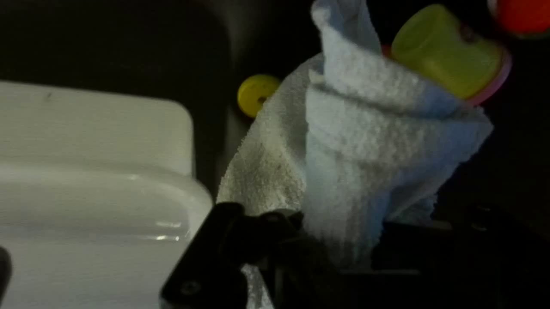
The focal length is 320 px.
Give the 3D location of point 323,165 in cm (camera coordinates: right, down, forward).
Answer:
(1.8, 0.3, 11.8)

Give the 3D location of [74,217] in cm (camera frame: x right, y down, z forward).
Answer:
(-22.2, 6.8, 34.7)

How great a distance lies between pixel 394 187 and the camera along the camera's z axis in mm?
116

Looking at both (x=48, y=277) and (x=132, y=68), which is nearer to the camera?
(x=132, y=68)

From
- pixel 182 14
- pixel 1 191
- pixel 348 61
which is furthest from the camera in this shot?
pixel 1 191

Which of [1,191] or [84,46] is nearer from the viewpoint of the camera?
[84,46]

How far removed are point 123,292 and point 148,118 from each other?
0.715 ft

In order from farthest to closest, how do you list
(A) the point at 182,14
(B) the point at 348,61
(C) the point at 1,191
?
(C) the point at 1,191
(A) the point at 182,14
(B) the point at 348,61

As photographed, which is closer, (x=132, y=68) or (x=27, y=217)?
(x=132, y=68)

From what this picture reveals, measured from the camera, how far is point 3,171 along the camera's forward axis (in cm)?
30.0

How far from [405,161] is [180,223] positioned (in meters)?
0.312

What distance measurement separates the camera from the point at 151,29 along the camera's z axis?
21.2 centimetres

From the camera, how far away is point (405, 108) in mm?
109

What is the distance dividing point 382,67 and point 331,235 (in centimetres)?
6.3

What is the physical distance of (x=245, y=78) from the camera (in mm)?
246

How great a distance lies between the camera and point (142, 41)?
219mm

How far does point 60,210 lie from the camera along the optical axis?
338 millimetres

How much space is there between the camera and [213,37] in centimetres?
21.9

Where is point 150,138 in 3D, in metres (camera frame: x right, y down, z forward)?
(-0.116, -0.016, 0.289)

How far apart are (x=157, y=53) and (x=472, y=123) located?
202 millimetres

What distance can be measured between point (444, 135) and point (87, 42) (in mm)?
228

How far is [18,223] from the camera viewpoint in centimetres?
34.8

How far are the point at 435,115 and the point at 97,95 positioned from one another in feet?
0.806
